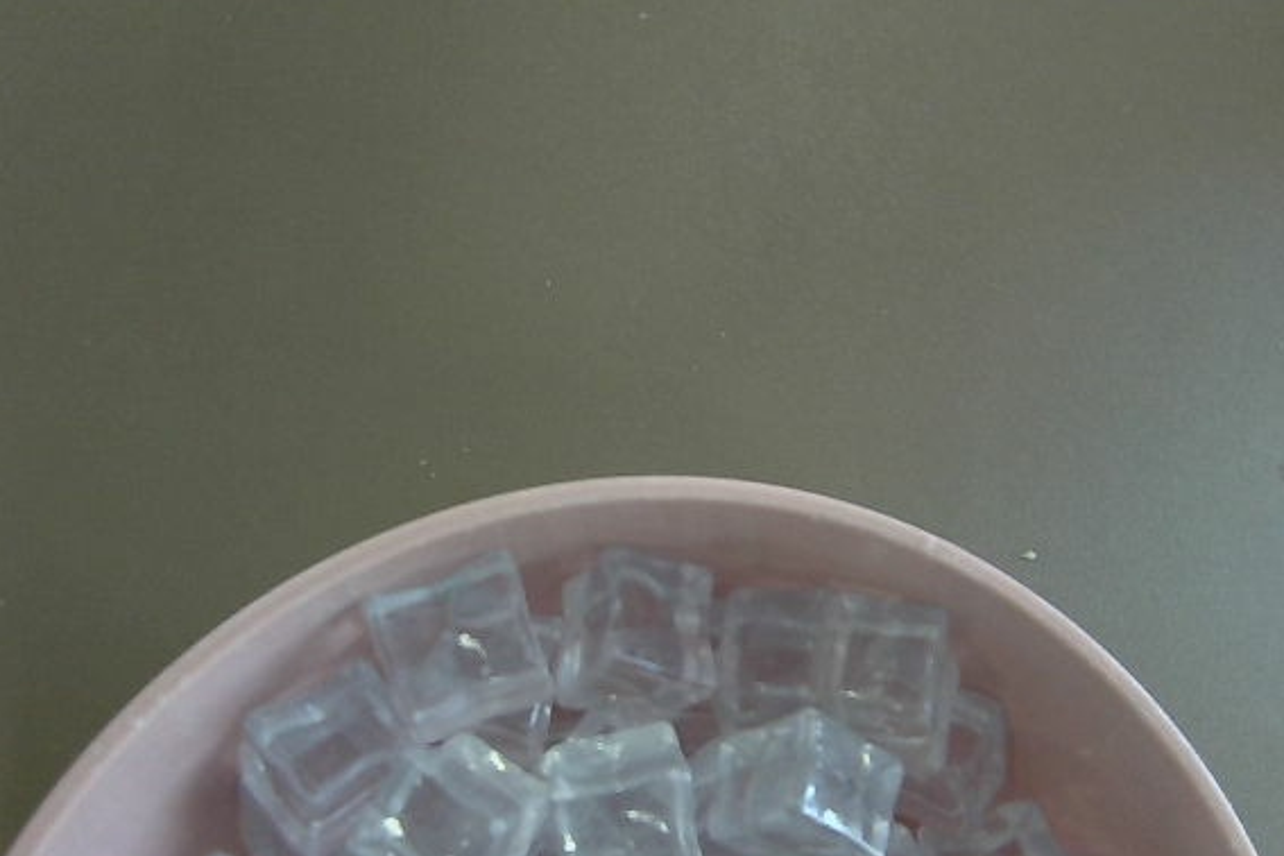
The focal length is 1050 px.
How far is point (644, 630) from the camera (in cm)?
17.9
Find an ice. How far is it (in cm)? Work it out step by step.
Position in the image: (460, 655)
Opposite edges: (385, 674), (531, 623)
Span in the image = sqrt((531 - 385)^2 + (674 - 623)^2) = 155 px
Real span ≈ 2.5 cm
Distance from the camera = focal length * real span / span in the image = 1050 * 2.5 / 155 = 16.9 cm
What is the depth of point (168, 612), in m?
0.233
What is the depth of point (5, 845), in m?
0.223
